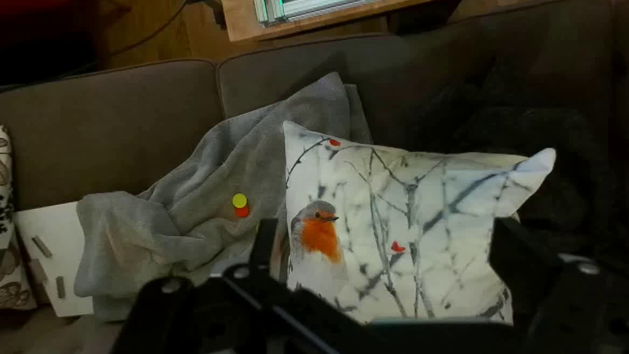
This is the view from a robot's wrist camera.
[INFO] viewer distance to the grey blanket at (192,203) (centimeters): 86
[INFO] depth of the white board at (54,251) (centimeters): 99
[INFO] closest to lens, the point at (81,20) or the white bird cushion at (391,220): white bird cushion at (391,220)
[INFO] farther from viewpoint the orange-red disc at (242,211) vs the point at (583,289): orange-red disc at (242,211)
